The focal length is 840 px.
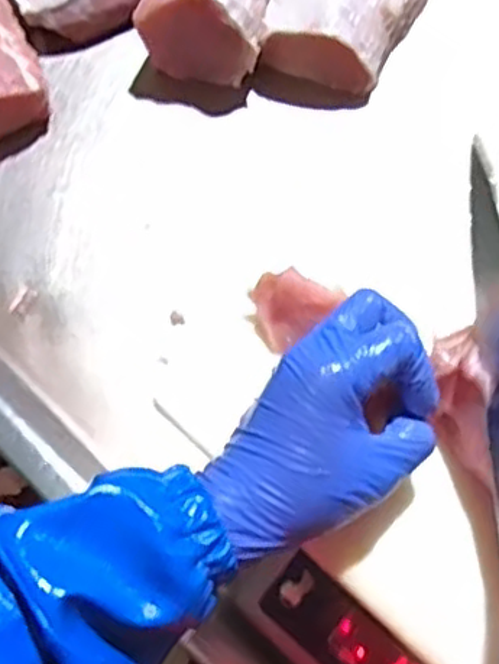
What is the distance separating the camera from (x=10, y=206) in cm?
66.6

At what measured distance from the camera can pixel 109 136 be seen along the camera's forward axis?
2.236ft

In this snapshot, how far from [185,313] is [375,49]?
251 millimetres

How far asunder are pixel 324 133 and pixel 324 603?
1.218ft

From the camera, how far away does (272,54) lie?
2.167ft

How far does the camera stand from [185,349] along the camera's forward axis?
62.2 cm

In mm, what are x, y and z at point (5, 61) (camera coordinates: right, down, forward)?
(-182, -201, 648)

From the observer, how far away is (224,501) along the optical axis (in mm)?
374

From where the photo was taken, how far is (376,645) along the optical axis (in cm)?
48.4

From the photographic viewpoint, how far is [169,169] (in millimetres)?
670

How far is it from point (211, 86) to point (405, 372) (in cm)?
38.7

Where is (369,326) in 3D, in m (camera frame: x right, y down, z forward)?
(0.056, -0.002, 0.390)

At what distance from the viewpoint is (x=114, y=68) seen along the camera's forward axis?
2.316 feet

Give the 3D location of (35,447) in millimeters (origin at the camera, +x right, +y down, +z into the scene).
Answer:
(-141, 77, 566)

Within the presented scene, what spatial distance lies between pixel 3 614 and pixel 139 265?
338 mm

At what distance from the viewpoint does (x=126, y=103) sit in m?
0.694
